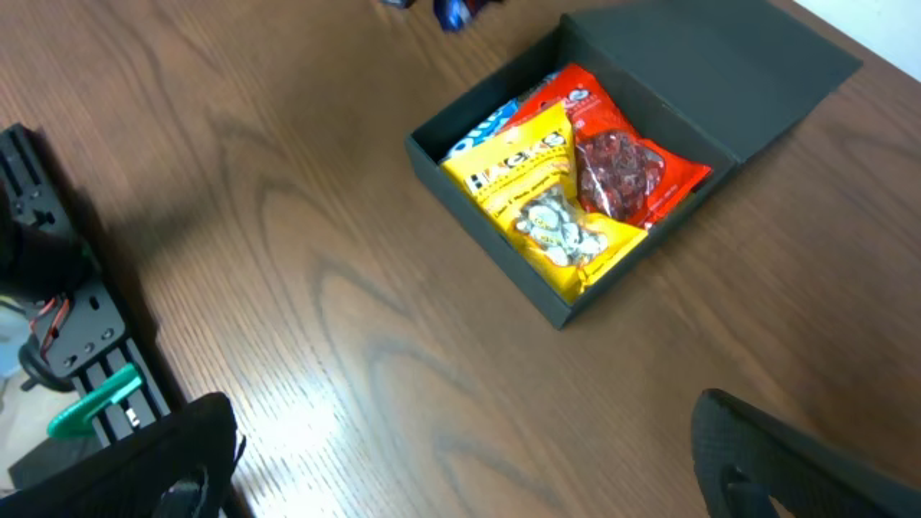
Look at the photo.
(1) Tell me whether the jaws would still fall short of the yellow snack packet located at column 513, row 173 once pushed 18 centimeters along their axis.
Solution: yes
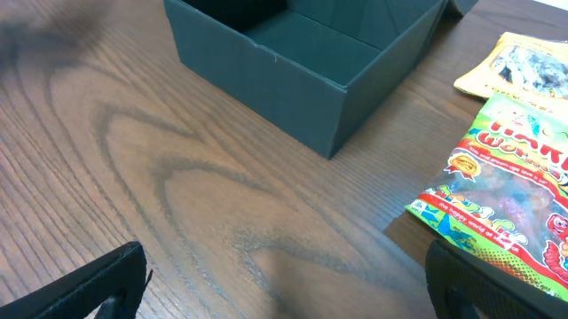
(2) Tell me whether the jaws would still fall short of the yellow packet once pushed 30 centimeters along their axis.
Solution: no
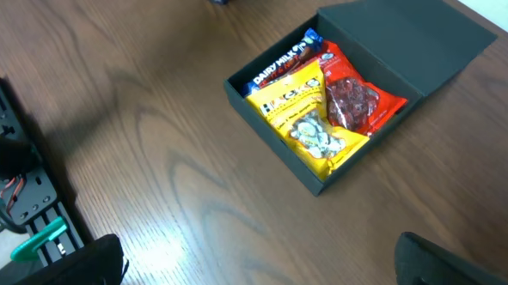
(3) Tell me whether the jaws would still fall short of the yellow snack packet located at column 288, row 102 once pushed 17 centimeters along their axis.
Solution: yes
